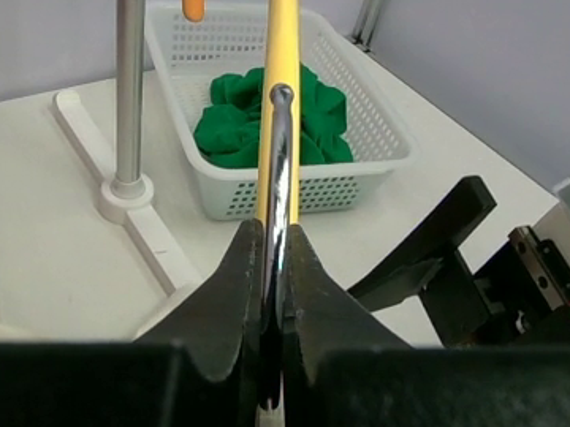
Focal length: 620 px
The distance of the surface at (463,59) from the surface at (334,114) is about 15.4 inches.
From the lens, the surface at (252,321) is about 3.6 inches away.
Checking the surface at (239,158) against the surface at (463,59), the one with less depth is the surface at (239,158).
